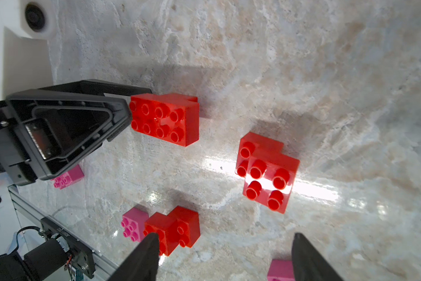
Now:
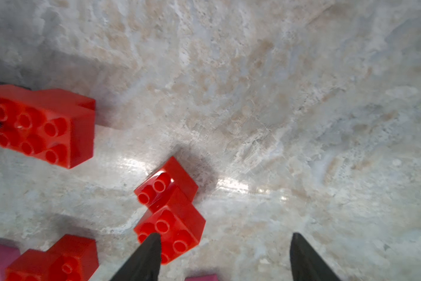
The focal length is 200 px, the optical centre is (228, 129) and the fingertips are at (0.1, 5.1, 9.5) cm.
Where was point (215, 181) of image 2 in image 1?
[301, 167]
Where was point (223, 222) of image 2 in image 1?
[310, 209]
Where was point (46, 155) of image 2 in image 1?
[171, 136]
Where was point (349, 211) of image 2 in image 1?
out of view
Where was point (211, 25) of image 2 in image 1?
[296, 19]
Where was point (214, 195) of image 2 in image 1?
[300, 181]
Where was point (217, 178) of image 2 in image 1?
[303, 164]
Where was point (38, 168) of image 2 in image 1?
[161, 153]
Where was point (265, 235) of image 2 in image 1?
[359, 227]
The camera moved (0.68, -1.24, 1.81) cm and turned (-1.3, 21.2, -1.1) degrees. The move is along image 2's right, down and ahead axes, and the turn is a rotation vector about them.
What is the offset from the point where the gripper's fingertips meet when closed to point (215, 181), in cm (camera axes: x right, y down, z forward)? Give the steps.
In image 1: (301, 167)
Lens distortion: small
Corrected for the turn = (301, 167) rotated by (1.3, -21.2, 1.1) degrees = (223, 161)
Parallax in y = 161 - 181 = -20 px
Pixels from centre = 161 - 129 = 32 px
Depth = (focal length · move down - pixels from centre · move ahead) / parallax = (200 · (-1.24) - 32 · 1.81) / (-20) = (-248 - 57.92) / (-20) = -305.92 / (-20) = 15.3 cm
Right of the camera ≈ -1.0 cm
Down from the camera ≈ 3.7 cm
Offset = (right, down, depth) - fingertips = (-1.0, 3.7, 15.3) - (0.1, 5.1, 9.5) = (-1.1, -1.4, 5.8) cm
Between the fingers? no
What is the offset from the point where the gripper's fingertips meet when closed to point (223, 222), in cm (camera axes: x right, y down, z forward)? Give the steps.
In image 1: (310, 209)
Lens distortion: small
Corrected for the turn = (310, 209) rotated by (1.3, -21.2, 1.1) degrees = (230, 199)
Parallax in y = 199 - 222 = -23 px
Pixels from centre = 199 - 129 = 70 px
Depth = (focal length · move down - pixels from centre · move ahead) / parallax = (200 · (-1.24) - 70 · 1.81) / (-23) = (-248 - 126.7) / (-23) = -374.7 / (-23) = 16.3 cm
Right of the camera ≈ -0.4 cm
Down from the camera ≈ 7.1 cm
Offset = (right, down, depth) - fingertips = (-0.4, 7.1, 16.3) - (0.1, 5.1, 9.5) = (-0.5, 2.0, 6.8) cm
Between the fingers? no
